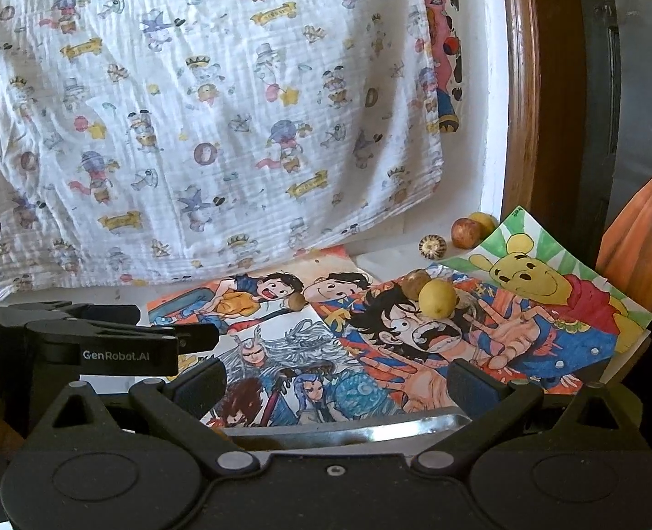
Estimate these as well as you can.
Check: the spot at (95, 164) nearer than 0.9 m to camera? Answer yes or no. Yes
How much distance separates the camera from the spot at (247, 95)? About 0.452 m
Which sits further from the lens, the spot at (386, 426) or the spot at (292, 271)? The spot at (292, 271)
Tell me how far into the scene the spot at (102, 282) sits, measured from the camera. About 0.496 m
